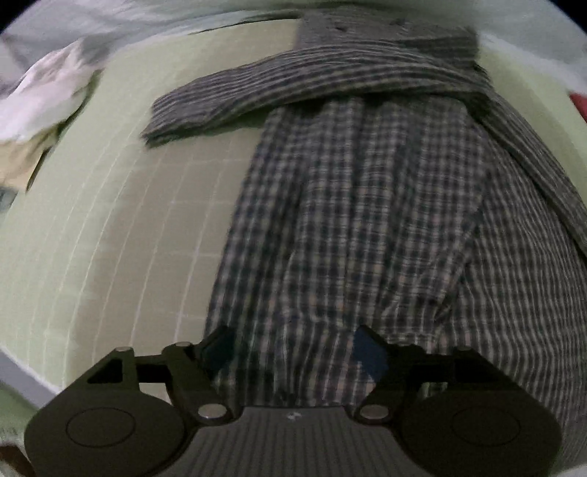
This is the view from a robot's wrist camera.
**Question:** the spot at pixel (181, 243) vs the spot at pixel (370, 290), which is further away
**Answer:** spot at pixel (181, 243)

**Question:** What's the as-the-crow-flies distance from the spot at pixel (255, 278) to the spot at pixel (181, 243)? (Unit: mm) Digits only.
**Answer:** 65

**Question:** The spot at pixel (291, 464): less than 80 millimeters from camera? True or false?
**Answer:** true

